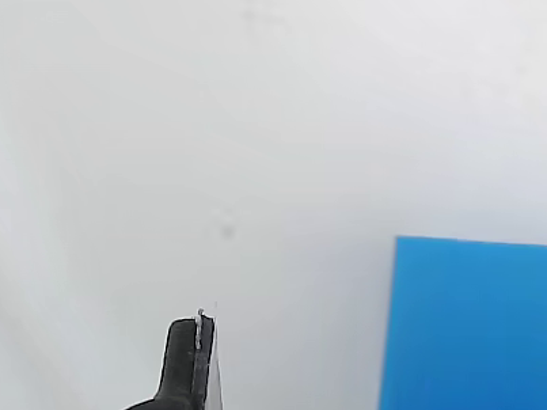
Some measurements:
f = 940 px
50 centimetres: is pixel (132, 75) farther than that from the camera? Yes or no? no
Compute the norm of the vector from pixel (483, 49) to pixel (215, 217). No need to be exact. 8 centimetres
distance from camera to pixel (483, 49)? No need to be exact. 23 centimetres
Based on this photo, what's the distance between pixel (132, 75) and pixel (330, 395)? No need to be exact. 10 centimetres
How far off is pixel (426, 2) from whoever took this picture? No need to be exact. 23 centimetres
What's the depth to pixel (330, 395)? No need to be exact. 23 centimetres
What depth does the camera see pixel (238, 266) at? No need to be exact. 23 centimetres
